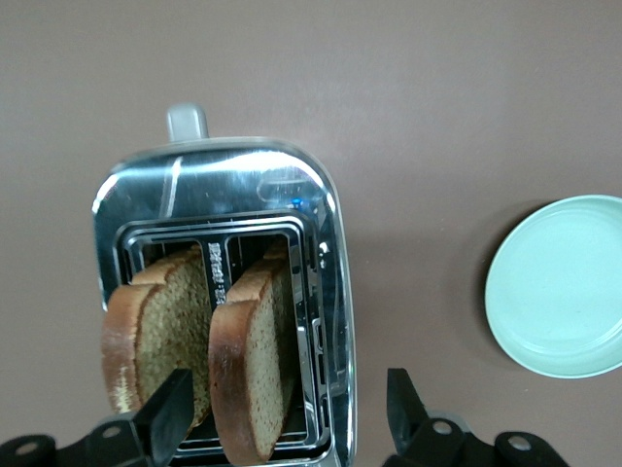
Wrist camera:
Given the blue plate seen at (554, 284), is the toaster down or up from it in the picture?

up

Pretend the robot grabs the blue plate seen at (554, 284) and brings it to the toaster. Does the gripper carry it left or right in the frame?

left

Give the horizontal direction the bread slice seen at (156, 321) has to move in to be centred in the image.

right

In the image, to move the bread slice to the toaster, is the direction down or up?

up

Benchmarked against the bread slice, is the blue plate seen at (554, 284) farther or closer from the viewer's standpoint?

farther

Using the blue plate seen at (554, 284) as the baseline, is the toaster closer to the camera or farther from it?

closer

